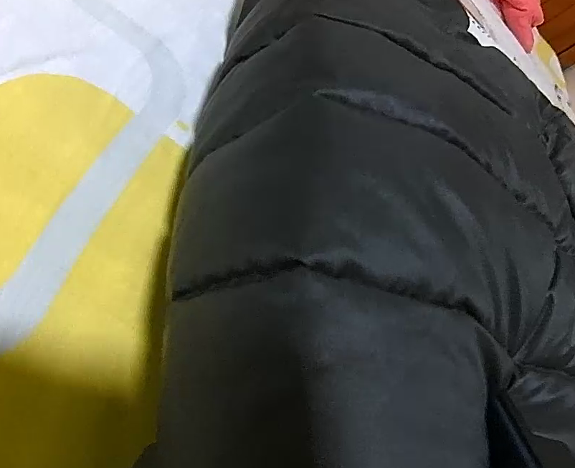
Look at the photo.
please estimate depth for the spot at column 273, row 300
Answer:
~3.1 inches
please estimate depth for the spot at column 322, row 412
Answer:
~2.7 inches
please estimate depth for the spot at column 567, row 19
Answer:
~49.2 inches
please estimate depth for the spot at column 292, row 266
Answer:
~3.2 inches
please estimate depth for the spot at column 93, row 218
Answer:
~4.8 inches
please estimate depth for the spot at column 164, row 227
Answer:
~5.4 inches
